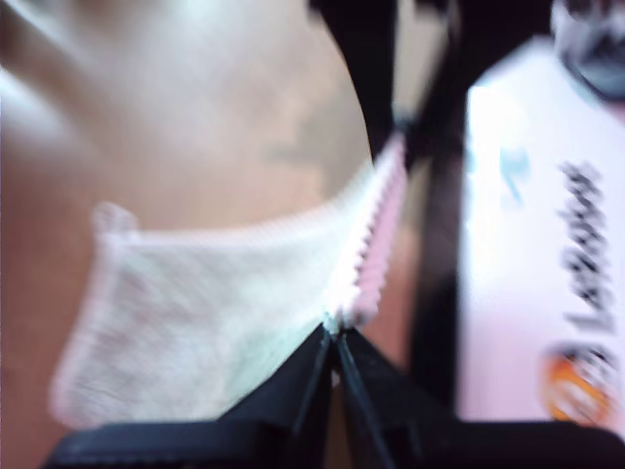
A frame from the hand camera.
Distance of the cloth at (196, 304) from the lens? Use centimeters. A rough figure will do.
30 cm
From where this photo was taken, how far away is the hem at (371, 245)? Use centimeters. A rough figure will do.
14 cm
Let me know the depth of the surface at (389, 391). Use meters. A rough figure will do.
0.09 m
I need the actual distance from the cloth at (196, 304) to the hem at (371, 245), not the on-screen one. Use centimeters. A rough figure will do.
19 cm
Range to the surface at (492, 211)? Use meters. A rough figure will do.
0.30 m
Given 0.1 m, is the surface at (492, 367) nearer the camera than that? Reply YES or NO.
NO
